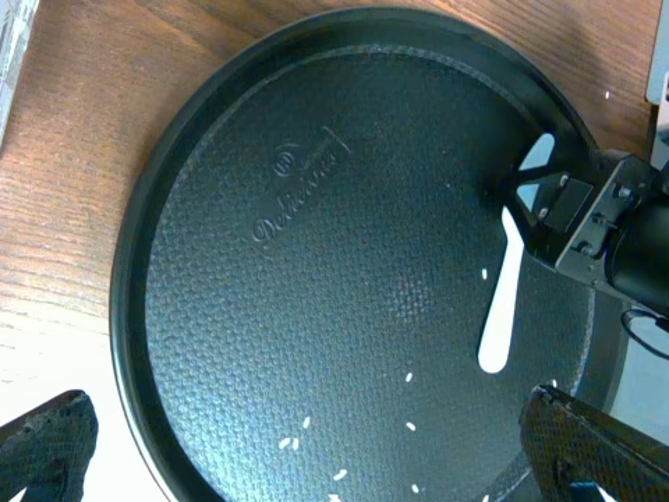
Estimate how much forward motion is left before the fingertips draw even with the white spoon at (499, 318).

roughly 194 millimeters

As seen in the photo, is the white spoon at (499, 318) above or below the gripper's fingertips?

above

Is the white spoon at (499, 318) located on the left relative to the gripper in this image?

no

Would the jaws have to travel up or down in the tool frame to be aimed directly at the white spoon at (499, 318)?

down

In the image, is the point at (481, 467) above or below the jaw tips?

below

